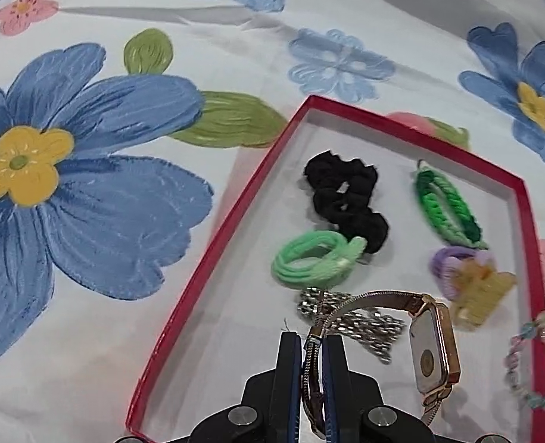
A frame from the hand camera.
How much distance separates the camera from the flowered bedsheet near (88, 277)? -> 7.2 inches.
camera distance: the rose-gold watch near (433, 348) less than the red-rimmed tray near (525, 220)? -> Yes.
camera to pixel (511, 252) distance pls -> 10.0 inches.
